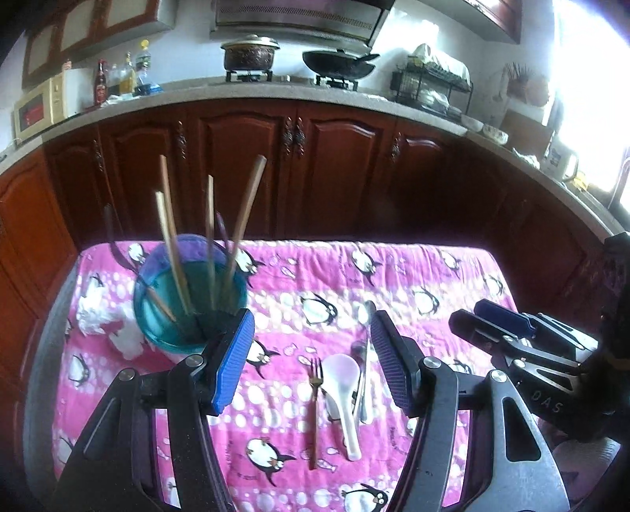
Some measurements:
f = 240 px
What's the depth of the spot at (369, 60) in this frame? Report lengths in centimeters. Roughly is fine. The depth is 66 cm.
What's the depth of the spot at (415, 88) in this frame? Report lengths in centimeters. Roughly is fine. The depth is 104 cm.
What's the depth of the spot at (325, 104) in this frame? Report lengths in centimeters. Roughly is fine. The depth is 75 cm.
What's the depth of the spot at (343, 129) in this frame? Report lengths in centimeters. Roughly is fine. The depth is 83 cm.
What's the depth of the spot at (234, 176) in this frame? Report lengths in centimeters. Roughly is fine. The depth is 88 cm.
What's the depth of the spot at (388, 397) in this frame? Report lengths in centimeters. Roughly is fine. The depth is 27 cm.
